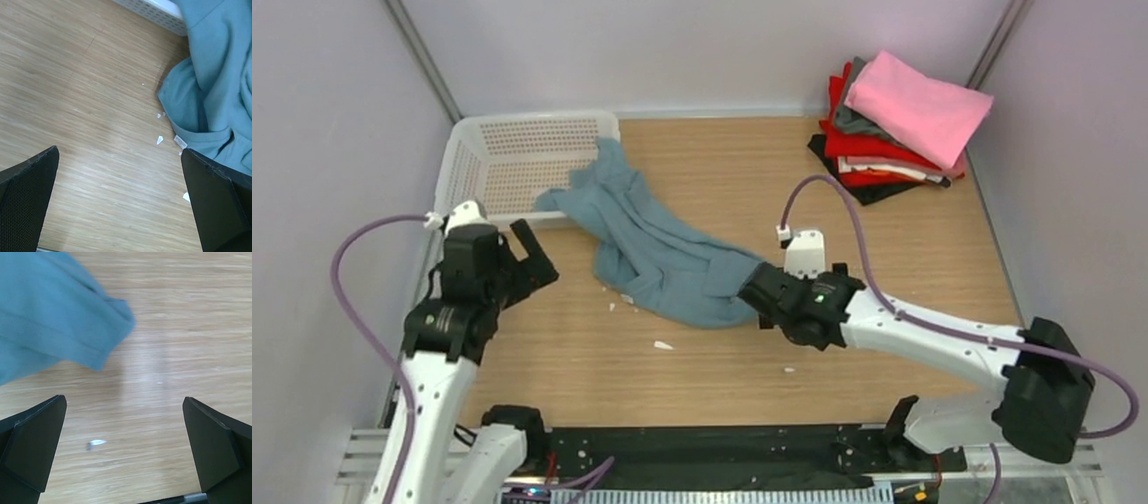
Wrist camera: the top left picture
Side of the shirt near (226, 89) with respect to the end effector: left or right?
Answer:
right
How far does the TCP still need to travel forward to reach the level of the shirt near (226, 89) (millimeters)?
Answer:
134 mm
